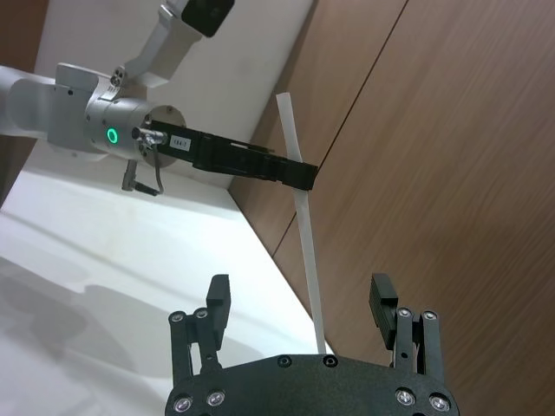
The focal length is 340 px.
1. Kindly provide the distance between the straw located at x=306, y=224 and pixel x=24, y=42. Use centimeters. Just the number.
78.3
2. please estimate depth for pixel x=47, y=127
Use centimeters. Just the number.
33.2
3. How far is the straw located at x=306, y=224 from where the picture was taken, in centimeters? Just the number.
24.2
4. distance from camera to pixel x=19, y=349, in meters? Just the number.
0.341
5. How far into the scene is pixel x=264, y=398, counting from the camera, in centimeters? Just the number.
10.7
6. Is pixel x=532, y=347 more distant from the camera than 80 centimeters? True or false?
False
